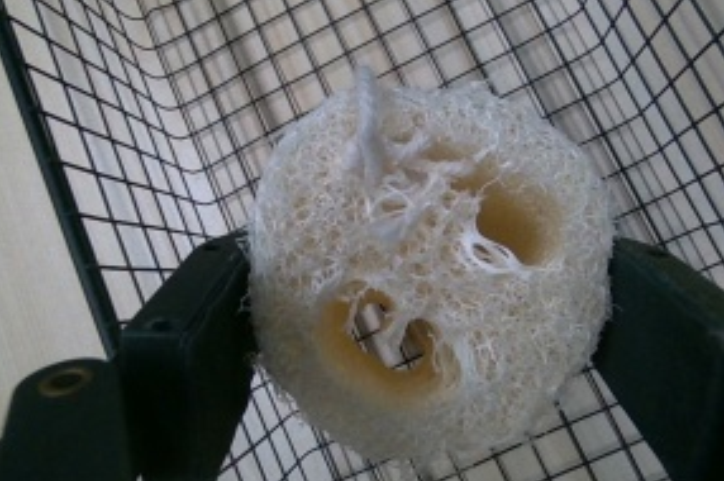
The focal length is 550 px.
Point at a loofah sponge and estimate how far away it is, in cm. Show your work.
Pixel: (429, 226)
Opposite edges: (421, 458), (436, 92)
Span in the image = √((436 − 421)² + (458 − 92)²) = 366 px
Actual span ≈ 5.0 cm
Distance from the camera = focal length × actual span / span in the image = 550 × 5.0 / 366 = 7.5 cm
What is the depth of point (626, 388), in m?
0.084
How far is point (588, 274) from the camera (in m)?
0.076
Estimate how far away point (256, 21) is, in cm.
20.2
